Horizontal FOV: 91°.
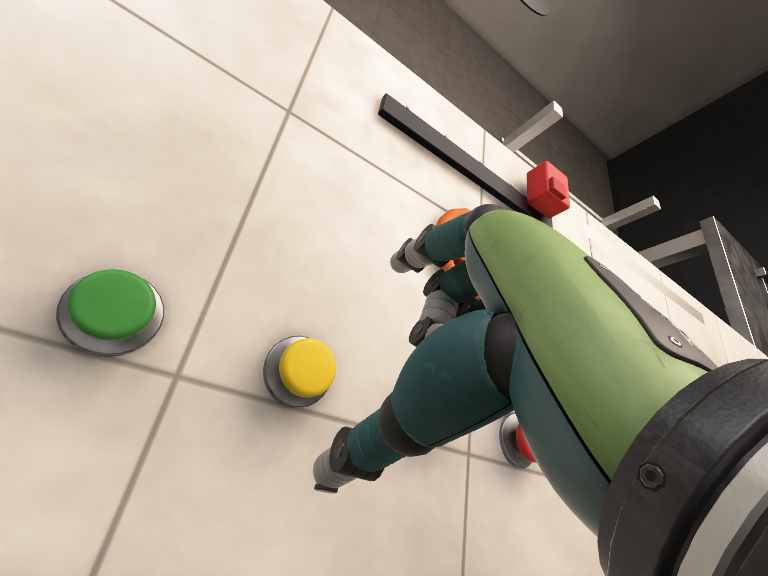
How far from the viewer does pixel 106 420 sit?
0.208 meters

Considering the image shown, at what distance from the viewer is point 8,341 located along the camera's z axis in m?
0.196

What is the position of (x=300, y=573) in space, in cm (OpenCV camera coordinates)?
(-5.2, 17.8, 23.7)

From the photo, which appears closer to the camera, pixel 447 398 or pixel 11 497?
pixel 447 398

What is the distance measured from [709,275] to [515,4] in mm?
2157

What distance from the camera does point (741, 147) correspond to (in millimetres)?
2503

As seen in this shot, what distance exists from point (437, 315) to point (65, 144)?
257 mm

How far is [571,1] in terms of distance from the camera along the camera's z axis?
2.475m

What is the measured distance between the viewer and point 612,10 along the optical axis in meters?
2.483

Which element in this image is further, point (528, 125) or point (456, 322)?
point (528, 125)

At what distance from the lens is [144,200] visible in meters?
0.255

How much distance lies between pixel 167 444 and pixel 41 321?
95 millimetres

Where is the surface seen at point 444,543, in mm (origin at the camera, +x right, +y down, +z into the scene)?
(48, 201, 299)

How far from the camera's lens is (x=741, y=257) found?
4.276 feet

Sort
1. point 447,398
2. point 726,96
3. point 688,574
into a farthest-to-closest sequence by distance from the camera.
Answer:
point 726,96, point 447,398, point 688,574

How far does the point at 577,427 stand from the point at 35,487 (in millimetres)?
246

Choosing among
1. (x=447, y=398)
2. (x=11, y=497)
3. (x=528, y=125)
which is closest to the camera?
(x=447, y=398)

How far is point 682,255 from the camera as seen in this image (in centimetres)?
134.4

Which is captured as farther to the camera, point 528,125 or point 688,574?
point 528,125

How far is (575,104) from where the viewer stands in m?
3.073

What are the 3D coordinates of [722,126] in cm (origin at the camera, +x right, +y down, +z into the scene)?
(236.9, -113.0, 265.8)

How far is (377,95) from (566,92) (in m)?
3.231

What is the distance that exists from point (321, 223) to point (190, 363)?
0.154 metres
